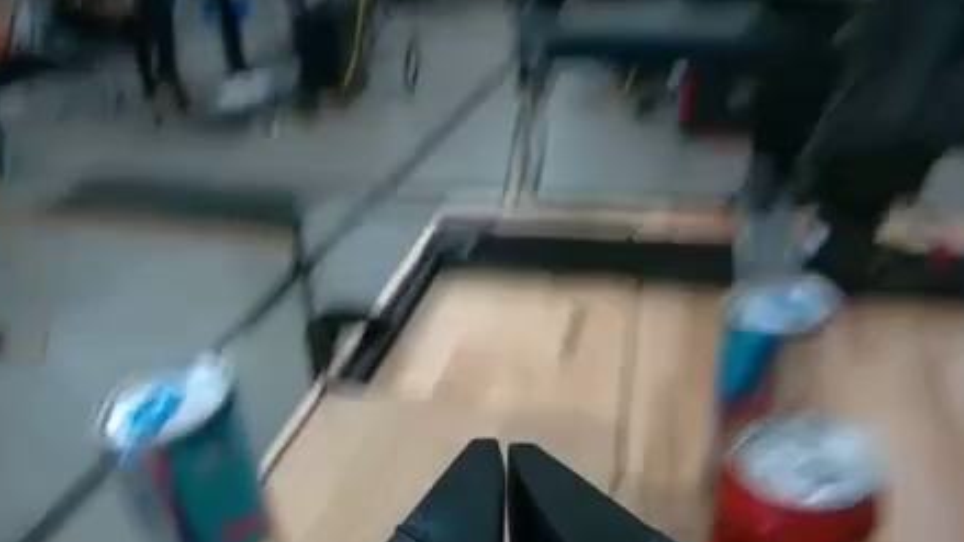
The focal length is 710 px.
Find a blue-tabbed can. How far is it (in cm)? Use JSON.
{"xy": [172, 418], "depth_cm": 25.8}
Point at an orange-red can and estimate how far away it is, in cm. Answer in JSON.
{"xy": [796, 516], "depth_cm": 27.4}
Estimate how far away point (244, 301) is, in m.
2.425
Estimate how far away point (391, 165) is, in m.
3.357
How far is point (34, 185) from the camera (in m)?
3.591
